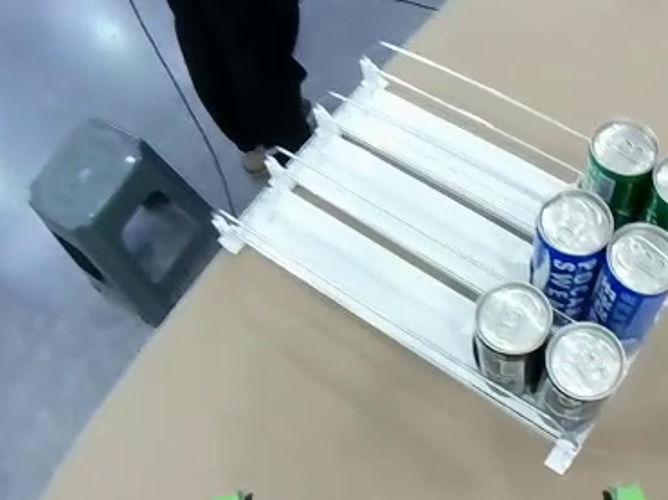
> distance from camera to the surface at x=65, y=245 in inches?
Approximately 61.8 inches.
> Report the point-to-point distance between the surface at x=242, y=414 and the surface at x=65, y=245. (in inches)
Roughly 46.9 inches.
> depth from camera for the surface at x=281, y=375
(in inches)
22.1 inches.
